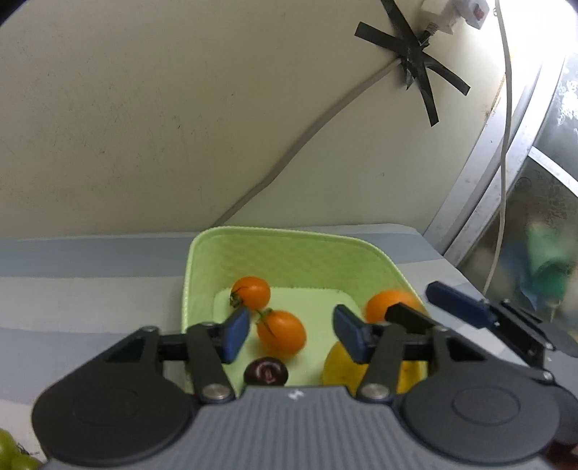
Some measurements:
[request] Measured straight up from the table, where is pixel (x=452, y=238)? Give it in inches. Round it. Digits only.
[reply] 0
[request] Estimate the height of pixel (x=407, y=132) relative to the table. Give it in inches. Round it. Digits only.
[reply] 6
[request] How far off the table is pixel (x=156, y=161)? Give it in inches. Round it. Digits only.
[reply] 3
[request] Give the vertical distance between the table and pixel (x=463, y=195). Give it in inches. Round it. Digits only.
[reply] 4
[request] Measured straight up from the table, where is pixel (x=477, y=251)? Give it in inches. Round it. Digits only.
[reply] 0
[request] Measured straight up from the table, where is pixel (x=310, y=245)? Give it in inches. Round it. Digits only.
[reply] 2
